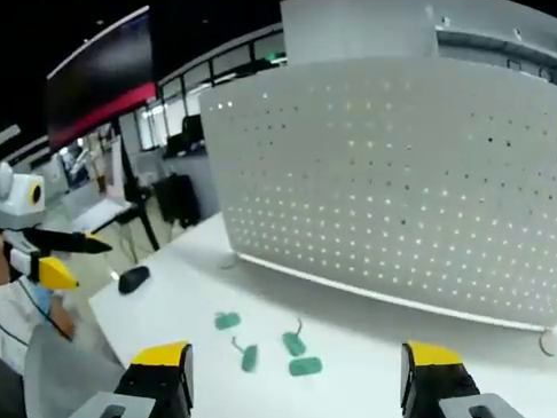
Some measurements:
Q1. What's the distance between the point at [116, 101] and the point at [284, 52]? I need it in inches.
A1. Close to 135.9 in.

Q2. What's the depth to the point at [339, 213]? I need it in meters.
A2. 0.357 m or so.

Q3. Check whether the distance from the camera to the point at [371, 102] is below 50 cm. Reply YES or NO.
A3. YES

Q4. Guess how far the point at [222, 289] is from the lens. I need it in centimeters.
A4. 46.1 cm, roughly.

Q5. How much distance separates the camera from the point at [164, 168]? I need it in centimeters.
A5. About 280.2 cm.

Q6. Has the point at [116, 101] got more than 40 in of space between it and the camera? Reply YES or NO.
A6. NO

